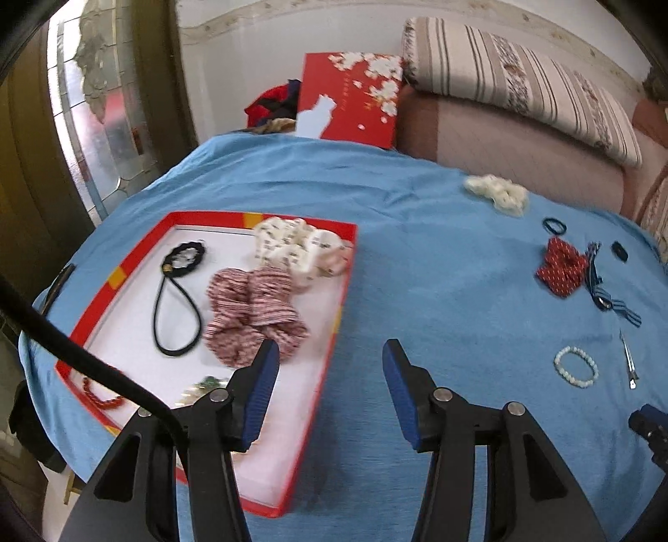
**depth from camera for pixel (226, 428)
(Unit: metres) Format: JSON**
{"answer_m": 0.061}

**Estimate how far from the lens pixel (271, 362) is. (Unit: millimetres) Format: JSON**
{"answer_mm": 100}

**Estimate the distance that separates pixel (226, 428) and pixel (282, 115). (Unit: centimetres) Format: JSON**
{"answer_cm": 76.4}

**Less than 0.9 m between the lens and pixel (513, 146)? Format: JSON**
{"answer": true}

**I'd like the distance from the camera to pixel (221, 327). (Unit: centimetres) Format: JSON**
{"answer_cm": 16.0}

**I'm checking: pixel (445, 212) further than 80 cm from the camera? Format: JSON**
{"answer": false}

